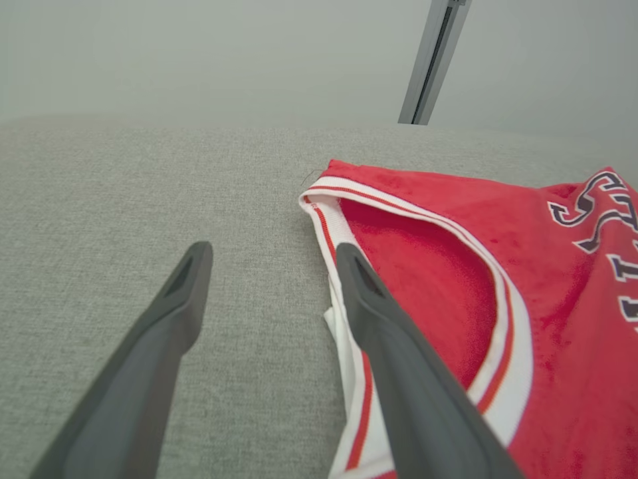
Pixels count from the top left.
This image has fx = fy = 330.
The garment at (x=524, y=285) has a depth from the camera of 16.5cm.
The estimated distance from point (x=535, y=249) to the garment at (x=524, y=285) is 2.8cm.
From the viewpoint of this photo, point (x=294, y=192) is 24.4cm away.
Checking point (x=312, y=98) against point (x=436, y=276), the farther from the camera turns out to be point (x=312, y=98).
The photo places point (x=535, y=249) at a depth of 18.2cm.
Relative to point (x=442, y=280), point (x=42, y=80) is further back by 41.9cm.
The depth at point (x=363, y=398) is 12.6cm.
